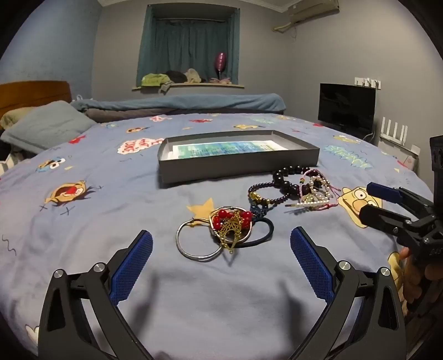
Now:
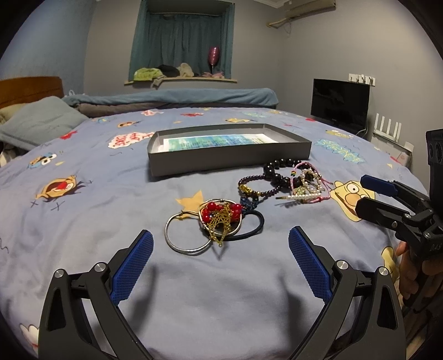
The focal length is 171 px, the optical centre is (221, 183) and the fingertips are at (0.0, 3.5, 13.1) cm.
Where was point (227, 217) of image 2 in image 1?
[238, 224]
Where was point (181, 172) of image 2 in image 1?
[191, 180]
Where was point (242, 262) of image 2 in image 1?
[253, 268]
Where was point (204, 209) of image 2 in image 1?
[215, 217]
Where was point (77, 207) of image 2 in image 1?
[88, 212]
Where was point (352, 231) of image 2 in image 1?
[360, 237]
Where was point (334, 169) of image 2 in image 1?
[341, 175]
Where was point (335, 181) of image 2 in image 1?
[343, 187]
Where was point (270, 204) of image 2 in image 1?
[280, 212]
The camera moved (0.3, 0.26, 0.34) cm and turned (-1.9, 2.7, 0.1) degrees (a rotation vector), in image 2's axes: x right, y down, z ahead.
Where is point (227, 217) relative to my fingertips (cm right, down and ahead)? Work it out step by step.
Match in image 1: (238, 224)
Lens distortion: small
With the camera's turn undone = (238, 224) rotated by (1.9, -2.7, -0.1) degrees = (230, 218)
Shift in x = 230 - 227 = 3 px, too small to triangulate
Depth ≈ 15.7 cm
Right of the camera = (x - centre x) * depth / focal length = (227 - 221) * 15.7 / 171 = 0.6 cm
Down from the camera = (y - centre y) * depth / focal length = (217 - 183) * 15.7 / 171 = 3.1 cm
Offset = (right, down, depth) - fingertips = (0.6, 3.1, 15.7) - (0.0, 3.5, 13.1) = (0.6, -0.4, 2.6) cm
Between the fingers? no
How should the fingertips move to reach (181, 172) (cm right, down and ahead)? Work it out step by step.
Match in image 1: (191, 180)
Lens distortion: small
With the camera's turn undone = (191, 180) rotated by (1.9, -2.7, -0.1) degrees = (183, 174)
Shift in x = 183 - 181 = 2 px, too small to triangulate
Depth ≈ 24.5 cm
Right of the camera ≈ -5.9 cm
Down from the camera ≈ -1.5 cm
Offset = (right, down, depth) - fingertips = (-5.9, -1.5, 24.5) - (0.0, 3.5, 13.1) = (-5.9, -5.0, 11.4) cm
Between the fingers? no
